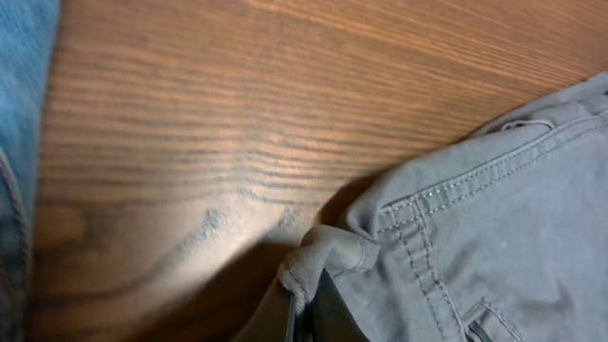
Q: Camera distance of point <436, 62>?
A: Approximately 18.7 centimetres.
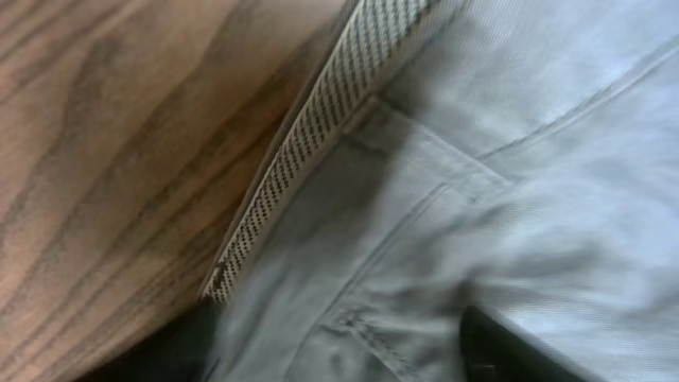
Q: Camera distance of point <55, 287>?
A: Approximately 11.6 centimetres.
